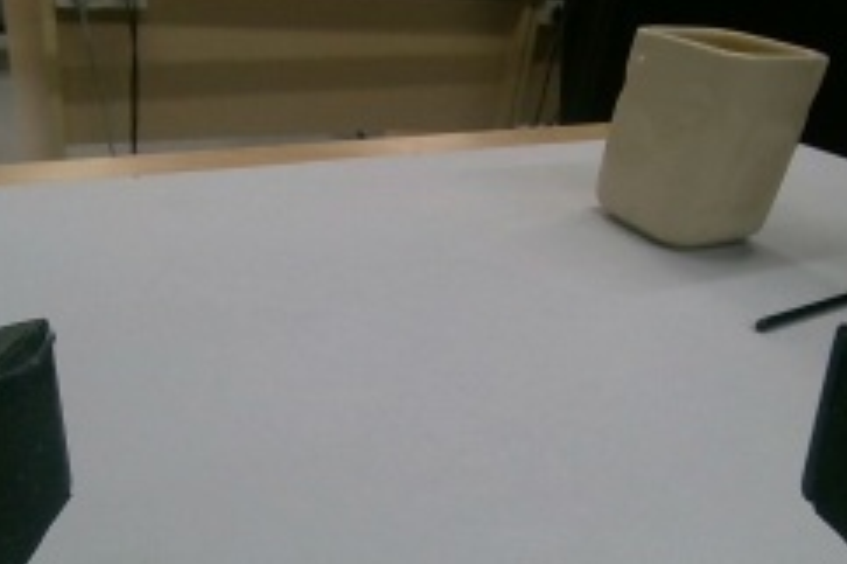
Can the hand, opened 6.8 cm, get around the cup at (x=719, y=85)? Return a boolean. False
